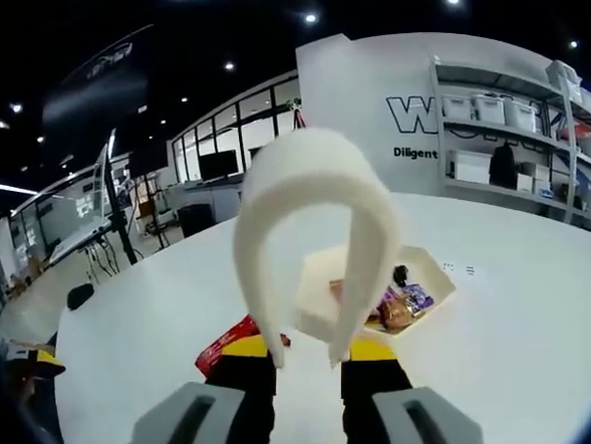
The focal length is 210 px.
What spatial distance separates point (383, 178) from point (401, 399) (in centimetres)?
249.9

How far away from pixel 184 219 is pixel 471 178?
3.116m

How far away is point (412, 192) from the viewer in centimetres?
208.6

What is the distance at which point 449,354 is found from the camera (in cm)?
14.5

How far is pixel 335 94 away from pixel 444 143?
1.386 meters

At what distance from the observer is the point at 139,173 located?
1872 mm

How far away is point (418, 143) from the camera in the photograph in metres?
1.891

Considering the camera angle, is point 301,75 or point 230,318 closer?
point 230,318

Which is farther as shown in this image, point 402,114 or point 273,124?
point 273,124

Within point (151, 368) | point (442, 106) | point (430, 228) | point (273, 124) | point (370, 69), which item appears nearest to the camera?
point (151, 368)

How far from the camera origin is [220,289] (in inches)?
12.56

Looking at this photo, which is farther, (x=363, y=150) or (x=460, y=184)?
(x=363, y=150)

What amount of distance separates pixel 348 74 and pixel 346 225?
93.69 inches

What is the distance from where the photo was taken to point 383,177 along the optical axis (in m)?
2.267

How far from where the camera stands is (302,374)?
166mm

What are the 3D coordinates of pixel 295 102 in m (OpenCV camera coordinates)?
(-0.022, -1.978, 3.105)

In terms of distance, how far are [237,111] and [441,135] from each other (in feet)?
12.351

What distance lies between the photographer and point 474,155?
1.327 m

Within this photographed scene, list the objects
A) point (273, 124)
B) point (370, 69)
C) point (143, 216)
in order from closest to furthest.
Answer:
point (370, 69), point (273, 124), point (143, 216)

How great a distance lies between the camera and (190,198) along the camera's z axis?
258.8cm

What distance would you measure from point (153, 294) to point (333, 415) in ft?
1.175

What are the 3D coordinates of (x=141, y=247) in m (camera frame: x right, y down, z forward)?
(-2.635, 0.367, 2.899)

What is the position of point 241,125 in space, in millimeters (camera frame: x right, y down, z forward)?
(-1110, -1986, 3891)
